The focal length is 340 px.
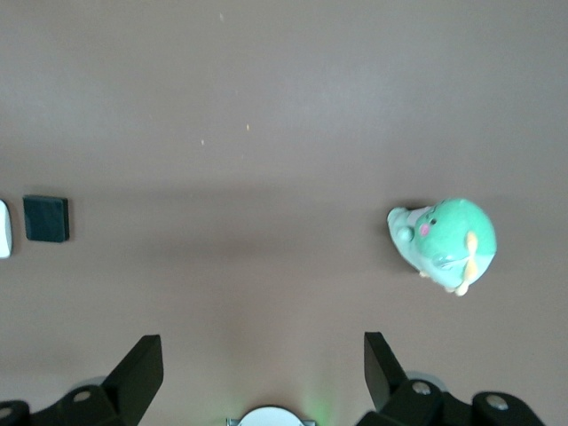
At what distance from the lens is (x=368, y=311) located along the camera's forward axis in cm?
65.5

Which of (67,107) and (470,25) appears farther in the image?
(67,107)

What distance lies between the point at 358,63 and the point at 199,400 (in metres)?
0.722

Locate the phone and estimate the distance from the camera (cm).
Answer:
[46,218], 62.2 cm

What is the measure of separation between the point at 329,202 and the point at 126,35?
0.442 metres

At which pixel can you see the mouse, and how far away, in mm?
(3, 229), 624 mm

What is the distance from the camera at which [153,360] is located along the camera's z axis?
5.47 inches

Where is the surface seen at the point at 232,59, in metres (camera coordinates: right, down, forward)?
(-0.088, -0.256, 0.566)

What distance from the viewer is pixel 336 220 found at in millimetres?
618

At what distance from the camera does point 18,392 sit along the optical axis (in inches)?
28.63

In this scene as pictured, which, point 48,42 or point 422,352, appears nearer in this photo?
point 48,42

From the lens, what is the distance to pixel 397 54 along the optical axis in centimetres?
55.5

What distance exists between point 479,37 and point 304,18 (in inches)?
11.10

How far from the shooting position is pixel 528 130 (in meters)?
0.573

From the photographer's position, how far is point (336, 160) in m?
0.595

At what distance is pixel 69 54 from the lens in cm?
57.3

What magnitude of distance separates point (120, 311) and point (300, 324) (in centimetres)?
35.6

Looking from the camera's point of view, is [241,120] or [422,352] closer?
[241,120]

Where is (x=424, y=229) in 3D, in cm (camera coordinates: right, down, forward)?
(19.1, 2.1, 47.3)
